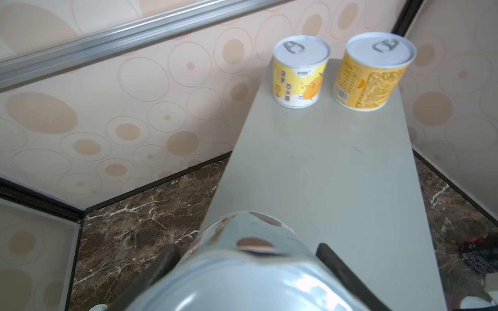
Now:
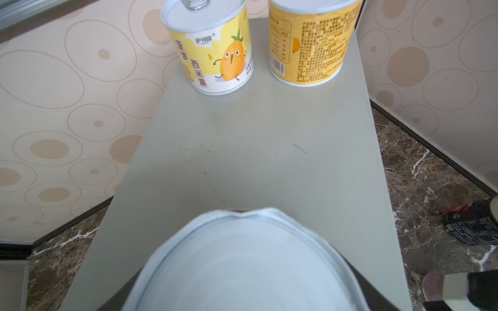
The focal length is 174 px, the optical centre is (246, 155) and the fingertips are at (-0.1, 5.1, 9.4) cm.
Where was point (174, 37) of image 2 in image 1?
[281, 68]
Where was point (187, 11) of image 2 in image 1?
[289, 53]
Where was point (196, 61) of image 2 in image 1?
[291, 84]
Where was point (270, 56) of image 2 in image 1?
[336, 86]
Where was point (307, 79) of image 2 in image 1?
[363, 106]
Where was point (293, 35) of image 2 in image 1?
[361, 78]
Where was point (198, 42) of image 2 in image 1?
[298, 74]
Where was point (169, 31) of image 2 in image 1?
[278, 64]
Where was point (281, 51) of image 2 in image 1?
[348, 85]
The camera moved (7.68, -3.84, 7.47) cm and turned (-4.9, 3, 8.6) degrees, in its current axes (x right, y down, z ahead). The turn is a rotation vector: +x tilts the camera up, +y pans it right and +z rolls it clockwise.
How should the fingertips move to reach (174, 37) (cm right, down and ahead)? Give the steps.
Match in image 1: (281, 68)
Lens distortion: small
With the camera's turn undone = (281, 68) rotated by (4.9, -3, -8.6) degrees = (258, 45)
Shift in x = 258 - 174 = 84 px
Pixels from centre = 258 - 246 = 12 px
Depth = (focal length * move right - pixels from centre * move ahead) / shift = (174 * 7.68 - 12 * 7.47) / 84 = (1336.32 - 89.64) / 84 = 1246.68 / 84 = 14.8 cm
Right of the camera ≈ -6.2 cm
Down from the camera ≈ -9.3 cm
From the fingertips = (right, down, depth) - fingertips = (-6.2, -9.3, 14.8) - (-0.1, 5.1, 9.4) = (-6.1, -14.4, 5.4) cm
Between the fingers? no
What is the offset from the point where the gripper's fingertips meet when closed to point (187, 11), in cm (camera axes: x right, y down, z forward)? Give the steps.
Match in image 1: (289, 53)
Lens distortion: small
With the camera's turn undone = (289, 53) rotated by (4.9, -3, -8.6) degrees = (264, 28)
Shift in x = 264 - 187 = 77 px
Pixels from centre = 264 - 246 = 18 px
Depth = (focal length * move right - pixels from centre * move ahead) / shift = (174 * 7.68 - 18 * 7.47) / 77 = (1336.32 - 134.46) / 77 = 1201.86 / 77 = 15.6 cm
Right of the camera ≈ -5.4 cm
Down from the camera ≈ -12.1 cm
From the fingertips = (right, down, depth) - fingertips = (-5.4, -12.1, 15.6) - (-0.1, 5.1, 9.4) = (-5.3, -17.2, 6.2) cm
Between the fingers? no
